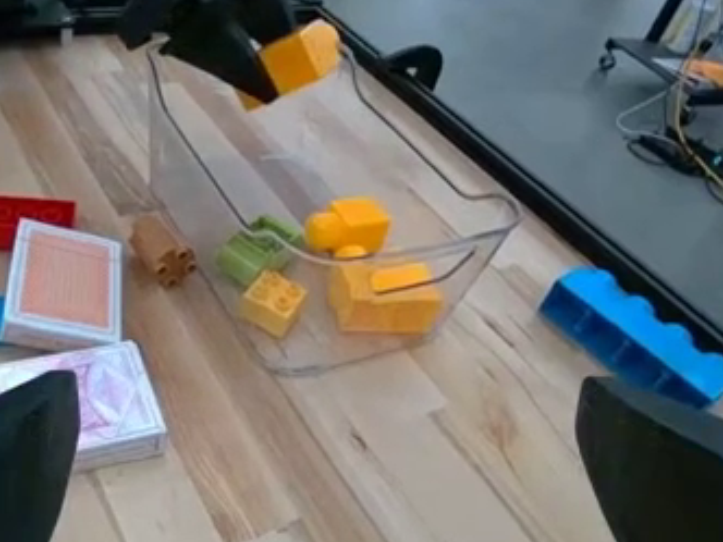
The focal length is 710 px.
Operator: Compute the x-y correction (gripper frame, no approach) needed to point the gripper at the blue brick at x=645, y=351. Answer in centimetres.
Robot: 24.8 right, 15.9 down
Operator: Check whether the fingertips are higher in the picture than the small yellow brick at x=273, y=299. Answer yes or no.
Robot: no
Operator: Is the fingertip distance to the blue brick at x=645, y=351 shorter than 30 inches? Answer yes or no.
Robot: yes
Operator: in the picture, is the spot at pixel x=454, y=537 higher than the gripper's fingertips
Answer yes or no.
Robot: no
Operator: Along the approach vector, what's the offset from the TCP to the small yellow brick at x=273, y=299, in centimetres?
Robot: 28.4
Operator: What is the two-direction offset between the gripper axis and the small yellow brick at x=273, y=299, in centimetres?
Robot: 0.8 left, 9.9 down
